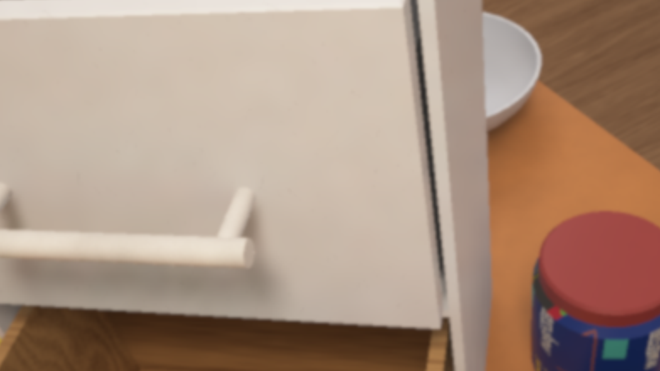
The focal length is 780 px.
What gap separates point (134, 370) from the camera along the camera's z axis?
553mm

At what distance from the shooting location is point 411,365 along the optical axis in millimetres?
490

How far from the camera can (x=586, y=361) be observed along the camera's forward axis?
44.5 cm

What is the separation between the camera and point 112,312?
0.518m

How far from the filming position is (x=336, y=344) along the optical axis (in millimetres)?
491

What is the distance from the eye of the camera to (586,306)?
16.55 inches

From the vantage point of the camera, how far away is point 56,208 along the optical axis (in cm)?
33.4

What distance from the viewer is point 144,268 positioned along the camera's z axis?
0.352 meters
